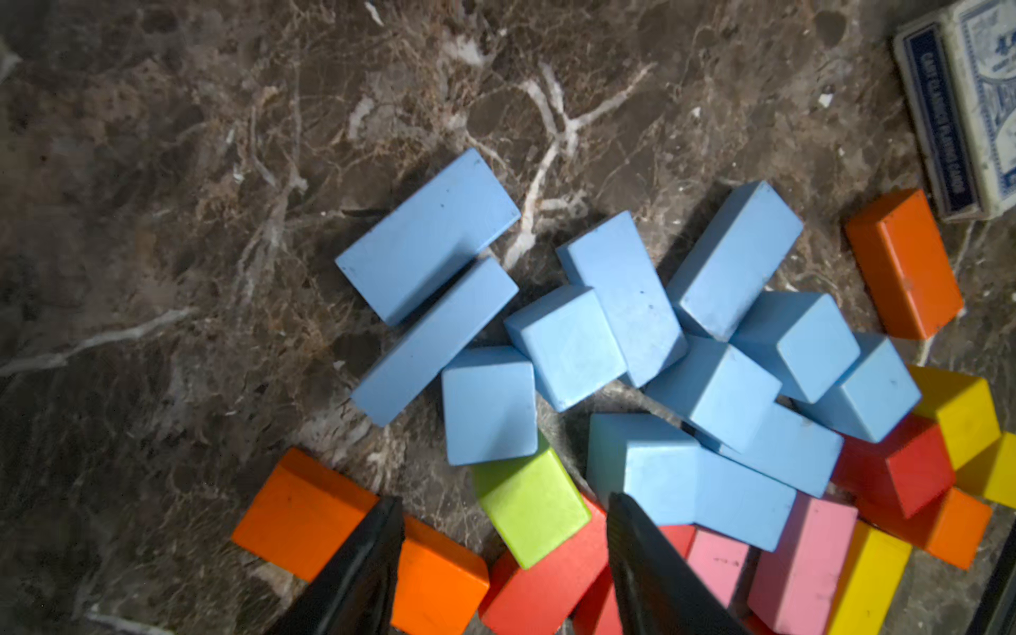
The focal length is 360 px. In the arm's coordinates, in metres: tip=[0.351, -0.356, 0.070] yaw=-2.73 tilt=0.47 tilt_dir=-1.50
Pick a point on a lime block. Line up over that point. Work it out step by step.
Lime block: pixel (531, 506)
Going straight down, the gripper lands at: (488, 469)
Offset right in the picture ≈ 0.015 m
Offset up in the picture ≈ -0.013 m
Picture right, in the arm's axes = (cos(yaw), sin(yaw)) = (cos(-2.73), sin(-2.73)) = (-0.916, -0.400)
Picture up, in the arm's axes = (-sin(yaw), cos(yaw)) = (0.400, -0.916)
Move = offset right × picture right + offset up × picture up = 0.015 × (-0.916, -0.400) + (-0.013) × (0.400, -0.916) = (-0.019, 0.006) m
New position = tip + move = (0.351, -0.356) + (-0.019, 0.006) = (0.332, -0.350) m
Distance to move = √((-0.019)² + 0.006²) = 0.01992 m
Lined up to begin with (within 0.02 m)? 0.01992 < 0.02, so yes
